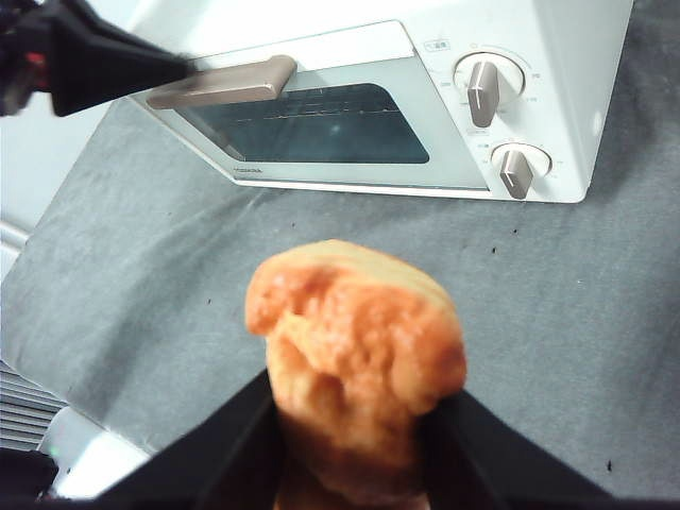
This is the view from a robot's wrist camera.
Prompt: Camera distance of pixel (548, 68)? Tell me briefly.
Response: 0.233 m.

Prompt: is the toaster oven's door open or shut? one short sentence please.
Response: the toaster oven's door is shut.

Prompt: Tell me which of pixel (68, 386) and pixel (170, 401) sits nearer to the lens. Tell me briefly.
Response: pixel (170, 401)

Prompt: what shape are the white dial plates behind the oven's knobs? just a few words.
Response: round, like circles

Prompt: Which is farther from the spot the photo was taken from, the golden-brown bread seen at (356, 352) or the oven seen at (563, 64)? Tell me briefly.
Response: The oven, I'd say.

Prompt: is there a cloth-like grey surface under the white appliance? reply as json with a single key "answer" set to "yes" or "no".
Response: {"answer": "yes"}

